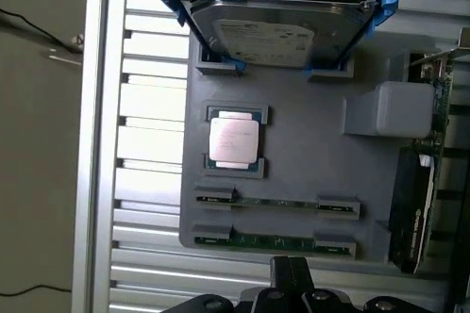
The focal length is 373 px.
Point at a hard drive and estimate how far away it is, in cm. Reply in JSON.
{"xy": [278, 26], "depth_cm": 21.5}
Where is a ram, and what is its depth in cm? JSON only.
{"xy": [272, 241], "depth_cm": 33.5}
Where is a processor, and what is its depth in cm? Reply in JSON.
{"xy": [234, 140], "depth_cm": 32.3}
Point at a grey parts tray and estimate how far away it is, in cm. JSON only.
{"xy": [336, 168], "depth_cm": 33.6}
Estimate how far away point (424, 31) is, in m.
0.33
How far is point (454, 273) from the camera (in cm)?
33.6
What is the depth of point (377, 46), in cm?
32.7
